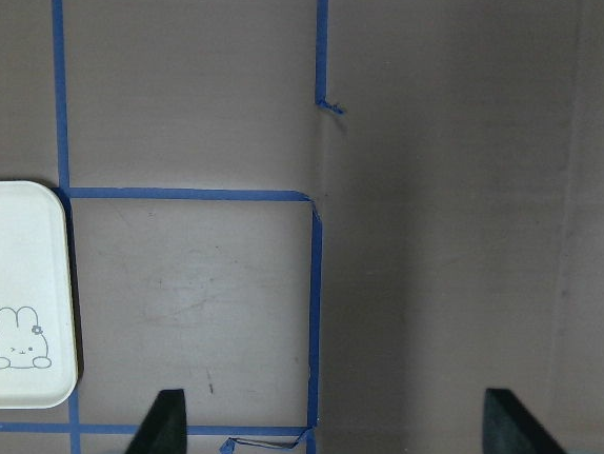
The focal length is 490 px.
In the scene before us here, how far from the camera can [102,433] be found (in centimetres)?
49.8

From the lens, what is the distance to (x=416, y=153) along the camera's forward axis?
18.13 inches

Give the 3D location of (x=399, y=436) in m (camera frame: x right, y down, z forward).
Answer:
(0.100, 0.214, 0.501)

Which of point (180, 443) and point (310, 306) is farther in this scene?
point (310, 306)

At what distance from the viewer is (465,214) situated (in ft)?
1.540

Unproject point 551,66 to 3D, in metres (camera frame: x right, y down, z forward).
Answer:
(0.232, -0.149, 0.451)

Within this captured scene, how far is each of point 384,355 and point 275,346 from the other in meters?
0.110

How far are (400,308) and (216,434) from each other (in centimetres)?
22.7

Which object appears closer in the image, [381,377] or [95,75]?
[95,75]

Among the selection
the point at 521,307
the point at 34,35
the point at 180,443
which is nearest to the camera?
the point at 180,443

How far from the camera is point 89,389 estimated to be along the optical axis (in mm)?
491

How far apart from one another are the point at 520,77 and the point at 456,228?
151mm

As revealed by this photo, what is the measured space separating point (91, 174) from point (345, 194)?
242 mm

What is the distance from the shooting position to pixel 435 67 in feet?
1.476

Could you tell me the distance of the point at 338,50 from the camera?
0.447 m

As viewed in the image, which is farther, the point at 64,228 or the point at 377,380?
the point at 377,380

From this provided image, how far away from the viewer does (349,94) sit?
452 mm

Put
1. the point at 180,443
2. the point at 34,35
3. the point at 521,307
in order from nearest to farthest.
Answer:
the point at 180,443 < the point at 34,35 < the point at 521,307

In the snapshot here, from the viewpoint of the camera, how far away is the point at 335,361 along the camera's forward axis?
48.9cm

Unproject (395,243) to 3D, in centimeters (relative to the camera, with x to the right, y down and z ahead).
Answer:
(9.0, 1.6, 47.3)

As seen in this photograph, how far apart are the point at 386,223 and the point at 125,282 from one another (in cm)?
26.0

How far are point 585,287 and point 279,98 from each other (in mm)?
351

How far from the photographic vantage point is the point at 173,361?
1.601 feet
